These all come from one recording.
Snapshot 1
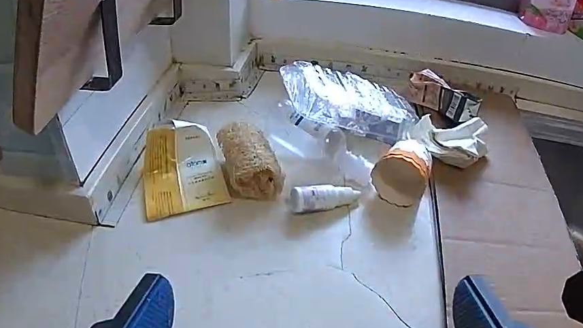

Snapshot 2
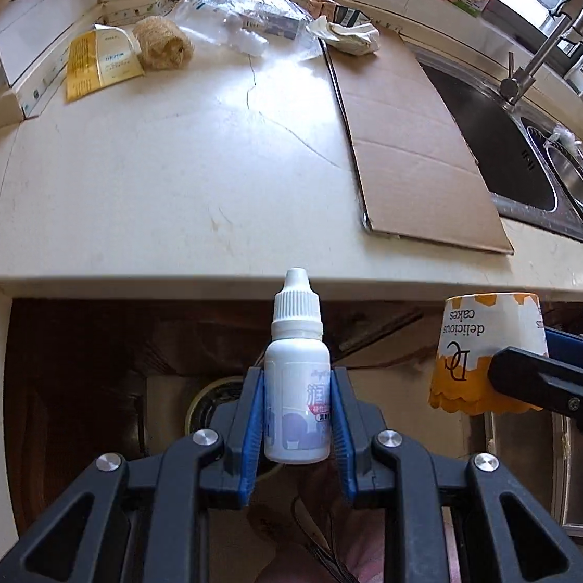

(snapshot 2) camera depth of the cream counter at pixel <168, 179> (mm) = 216
